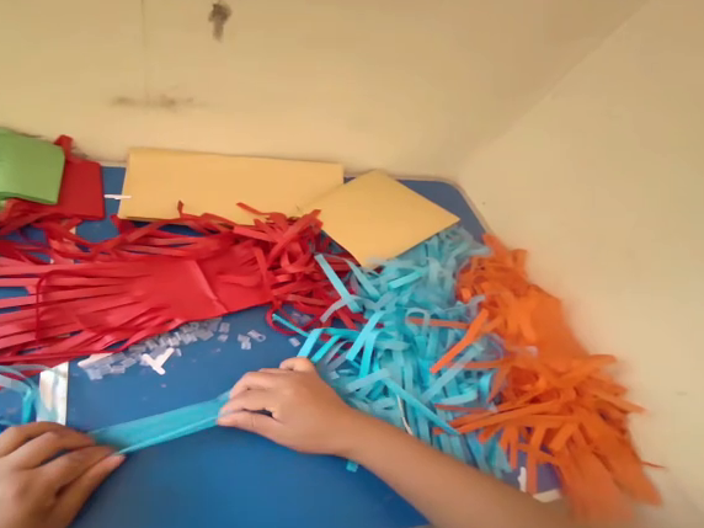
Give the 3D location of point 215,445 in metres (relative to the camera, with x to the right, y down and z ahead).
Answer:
(-0.114, 0.203, 0.292)

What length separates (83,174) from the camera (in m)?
0.45

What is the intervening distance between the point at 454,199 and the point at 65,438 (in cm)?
71.5

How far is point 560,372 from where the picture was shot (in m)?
0.46

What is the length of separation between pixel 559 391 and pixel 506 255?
0.27 m

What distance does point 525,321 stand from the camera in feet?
1.59

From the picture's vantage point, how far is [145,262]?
1.317ft

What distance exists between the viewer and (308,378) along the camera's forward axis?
1.161ft

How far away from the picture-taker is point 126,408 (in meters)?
0.30

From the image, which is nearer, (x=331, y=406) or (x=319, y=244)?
(x=331, y=406)

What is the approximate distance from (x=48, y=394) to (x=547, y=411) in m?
0.49

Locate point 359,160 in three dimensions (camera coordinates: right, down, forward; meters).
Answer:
(0.006, -0.209, 0.640)

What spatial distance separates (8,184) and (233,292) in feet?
0.90

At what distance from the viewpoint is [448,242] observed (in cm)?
57.7

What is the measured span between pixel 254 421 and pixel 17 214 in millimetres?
362

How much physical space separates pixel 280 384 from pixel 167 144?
1.420ft

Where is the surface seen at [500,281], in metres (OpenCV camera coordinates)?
(0.195, 0.035, 0.566)

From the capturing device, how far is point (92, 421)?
28.4 cm

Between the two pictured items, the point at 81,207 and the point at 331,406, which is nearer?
the point at 331,406

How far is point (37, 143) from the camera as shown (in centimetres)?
41.6
